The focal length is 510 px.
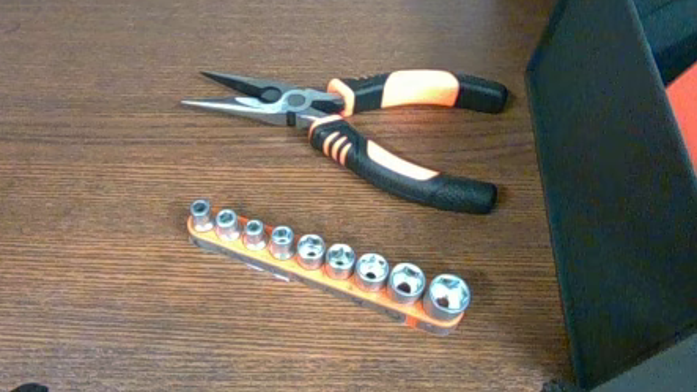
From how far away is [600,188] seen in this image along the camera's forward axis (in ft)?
0.657

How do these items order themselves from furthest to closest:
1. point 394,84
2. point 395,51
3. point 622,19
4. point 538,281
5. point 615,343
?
point 395,51
point 394,84
point 538,281
point 622,19
point 615,343

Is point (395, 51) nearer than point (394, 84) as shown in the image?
No

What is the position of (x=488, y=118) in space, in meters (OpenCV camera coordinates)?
(0.073, -0.040, 0.281)

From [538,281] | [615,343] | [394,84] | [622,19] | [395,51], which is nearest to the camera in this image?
[615,343]

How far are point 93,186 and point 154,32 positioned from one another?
119 mm

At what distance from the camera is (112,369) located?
7.47 inches

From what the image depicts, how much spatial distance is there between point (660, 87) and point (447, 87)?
11.4 cm

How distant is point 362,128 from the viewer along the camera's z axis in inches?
10.72

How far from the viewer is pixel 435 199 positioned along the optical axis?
0.772ft

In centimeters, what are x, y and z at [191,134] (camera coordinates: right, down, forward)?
(-8.3, -3.2, 26.3)

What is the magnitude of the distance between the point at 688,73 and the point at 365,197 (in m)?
0.166

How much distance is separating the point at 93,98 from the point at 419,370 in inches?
8.77

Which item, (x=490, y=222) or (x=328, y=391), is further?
(x=490, y=222)

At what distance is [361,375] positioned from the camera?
0.196 m

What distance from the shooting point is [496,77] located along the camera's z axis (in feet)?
0.988

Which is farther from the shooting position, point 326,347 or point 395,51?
point 395,51

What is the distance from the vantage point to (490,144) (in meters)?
0.271

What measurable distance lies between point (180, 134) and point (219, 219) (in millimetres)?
74

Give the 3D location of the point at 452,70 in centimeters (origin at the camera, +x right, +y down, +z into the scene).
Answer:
(5.8, -7.1, 30.3)

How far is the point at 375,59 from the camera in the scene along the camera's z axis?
1.001 ft

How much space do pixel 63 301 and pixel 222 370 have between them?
77mm

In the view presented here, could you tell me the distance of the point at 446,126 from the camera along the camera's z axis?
277 mm
